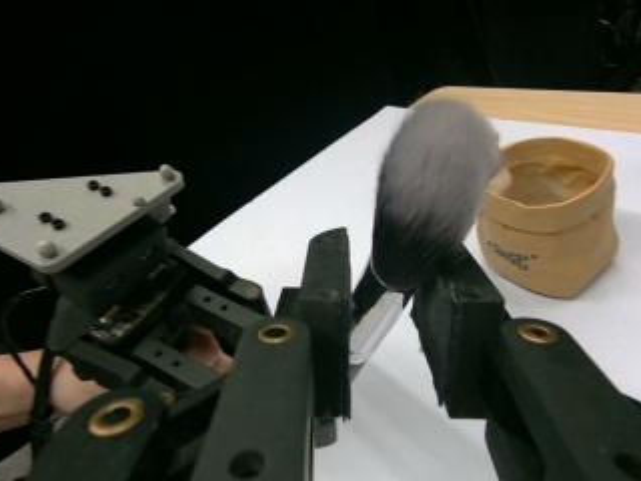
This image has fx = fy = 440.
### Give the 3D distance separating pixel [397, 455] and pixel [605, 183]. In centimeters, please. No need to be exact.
Around 18 cm, point to point.

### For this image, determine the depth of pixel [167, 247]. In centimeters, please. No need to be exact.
About 21 cm from the camera.

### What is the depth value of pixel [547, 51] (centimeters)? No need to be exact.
About 140 cm.

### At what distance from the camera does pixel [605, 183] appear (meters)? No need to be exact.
About 0.22 m.

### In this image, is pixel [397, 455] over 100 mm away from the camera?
Yes.

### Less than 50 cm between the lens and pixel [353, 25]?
No.

